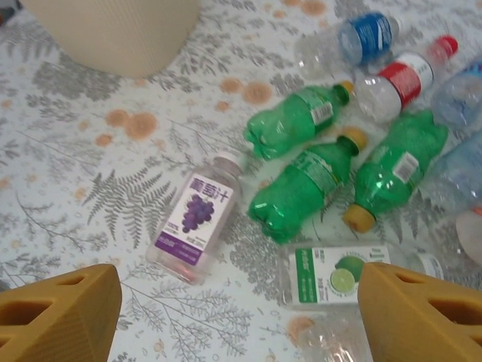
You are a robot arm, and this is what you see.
Which way should a wrist camera swing, right or left, to re-center its view from the grape-label bottle at (194, 226) to the lime-label bottle at (337, 274)?
Right
If an outpainting tool extended the scene outward past the lime-label bottle at (337, 274), away from the grape-label bottle at (194, 226), which border would grow, left or right?
Right
